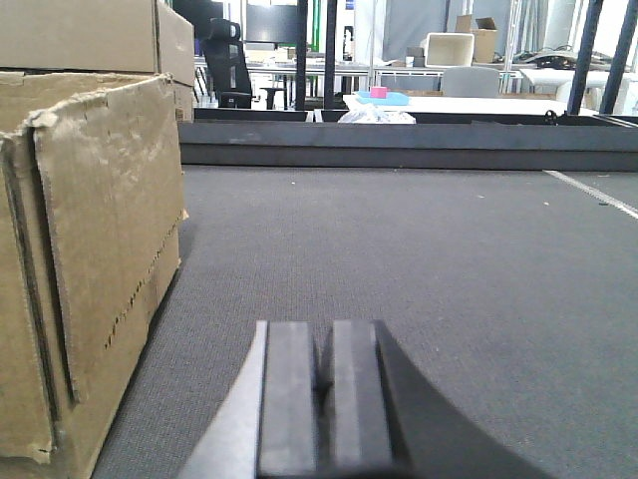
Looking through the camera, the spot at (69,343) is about 24.1 centimeters away.
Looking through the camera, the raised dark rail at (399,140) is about 91.9 centimeters away.
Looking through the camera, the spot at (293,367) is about 9.4 centimeters away.
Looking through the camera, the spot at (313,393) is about 8.8 centimeters away.
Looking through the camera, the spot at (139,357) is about 37.9 centimeters away.
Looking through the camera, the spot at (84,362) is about 25.9 centimeters away.
